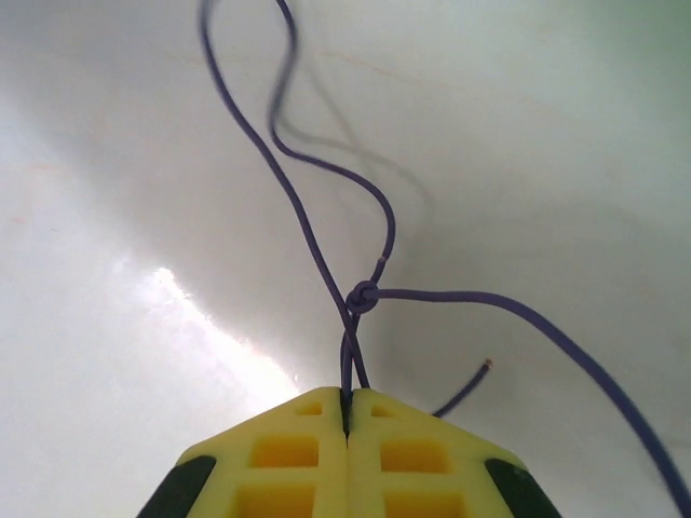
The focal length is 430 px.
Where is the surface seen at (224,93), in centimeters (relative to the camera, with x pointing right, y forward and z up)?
(-3.4, 12.0, 4.7)

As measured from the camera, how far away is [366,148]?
0.114 meters

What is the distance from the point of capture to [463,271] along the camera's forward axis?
11.1 centimetres

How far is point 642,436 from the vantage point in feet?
0.348

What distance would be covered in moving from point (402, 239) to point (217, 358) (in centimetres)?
6.5

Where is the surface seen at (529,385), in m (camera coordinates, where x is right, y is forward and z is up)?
(0.049, 0.110, -0.033)

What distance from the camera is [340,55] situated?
0.113m

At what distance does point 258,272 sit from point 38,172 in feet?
0.262

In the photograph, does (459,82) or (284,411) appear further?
(459,82)

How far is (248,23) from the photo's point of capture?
0.385 feet

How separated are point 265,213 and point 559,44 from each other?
87mm

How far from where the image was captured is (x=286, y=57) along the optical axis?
116 mm

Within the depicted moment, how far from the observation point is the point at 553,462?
0.110 m

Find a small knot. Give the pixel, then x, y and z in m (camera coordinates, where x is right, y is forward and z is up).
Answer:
(361, 299), at (0.005, 0.114, -0.011)

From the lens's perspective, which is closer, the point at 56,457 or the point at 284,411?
the point at 284,411

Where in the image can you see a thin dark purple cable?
[320,260]

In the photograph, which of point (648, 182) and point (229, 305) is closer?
point (648, 182)

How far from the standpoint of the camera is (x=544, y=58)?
10.4cm

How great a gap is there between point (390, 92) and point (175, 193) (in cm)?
6.8
